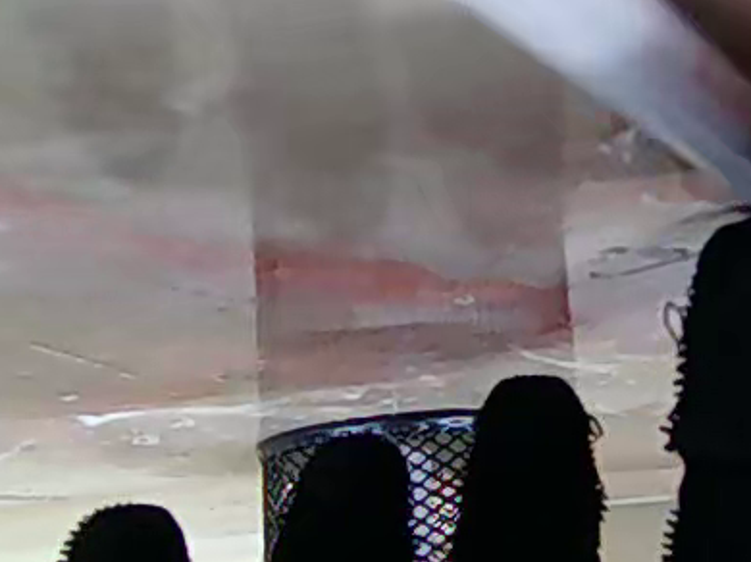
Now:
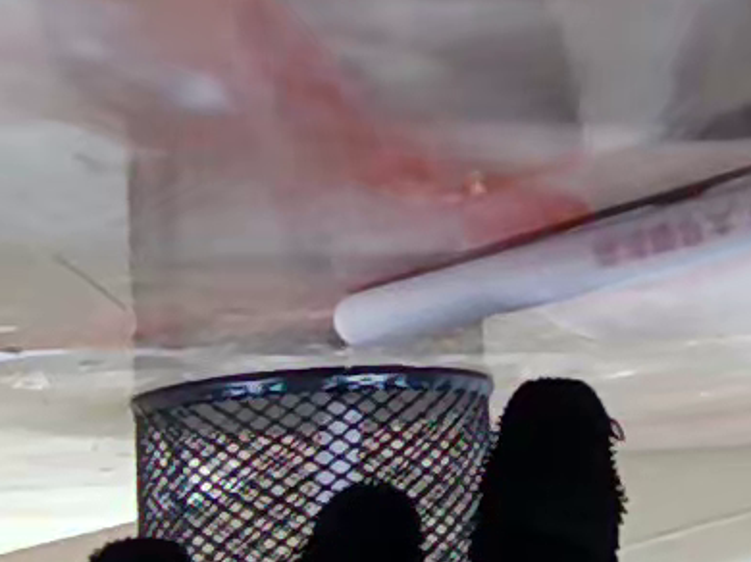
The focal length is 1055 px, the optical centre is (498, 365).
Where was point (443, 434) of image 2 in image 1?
hidden
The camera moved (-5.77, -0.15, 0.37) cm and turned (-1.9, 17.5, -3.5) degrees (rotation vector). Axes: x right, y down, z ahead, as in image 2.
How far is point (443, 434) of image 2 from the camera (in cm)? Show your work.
Same point in image 1: hidden, so can't triangulate
Depth by eye ≈ 21.4 cm
